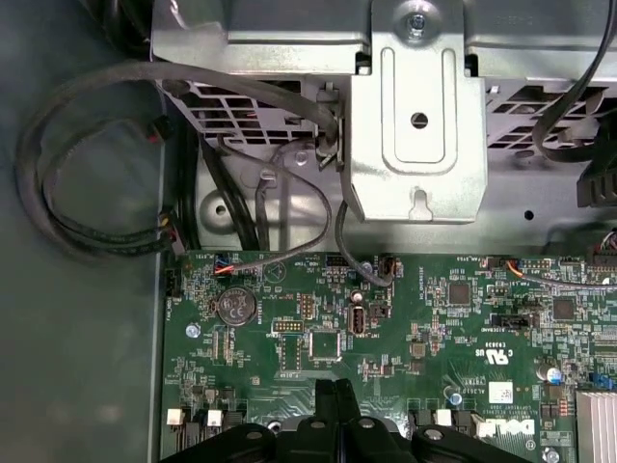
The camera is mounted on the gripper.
What distance is the metal bracket at (419, 135) from the camera at?
13.4 centimetres.
depth from camera for pixel (248, 116)
18.1 centimetres.
Is pixel (433, 258) more distant from the camera than 50 centimetres?
No.
What distance separates pixel (99, 444) from the camera?
15.2 centimetres.
Pixel (604, 248) or pixel (19, 152): which one is nearer the camera?
Pixel (19, 152).
For this image, determine the depth of pixel (198, 379).
20.8 centimetres.
Determine whether pixel (194, 154) is located at a distance greater than 52 centimetres from the camera.
No.
